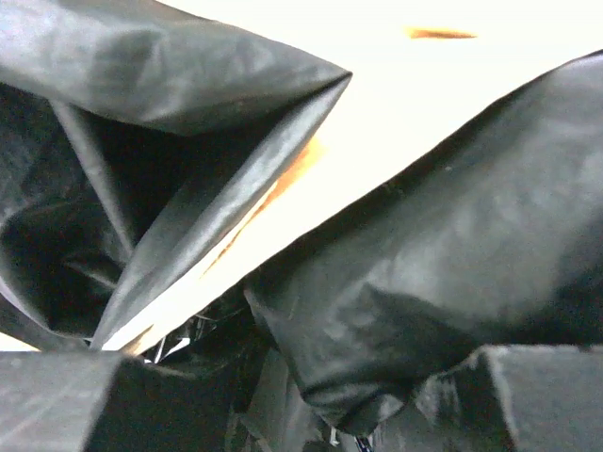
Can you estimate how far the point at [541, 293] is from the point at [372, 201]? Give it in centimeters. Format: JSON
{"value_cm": 3.1}

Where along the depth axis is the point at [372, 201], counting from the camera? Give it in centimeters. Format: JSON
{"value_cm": 7.5}

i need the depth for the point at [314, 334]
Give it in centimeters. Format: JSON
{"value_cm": 7.1}

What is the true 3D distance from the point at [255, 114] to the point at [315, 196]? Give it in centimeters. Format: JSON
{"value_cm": 1.9}

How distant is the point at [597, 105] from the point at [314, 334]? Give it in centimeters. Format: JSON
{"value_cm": 5.8}

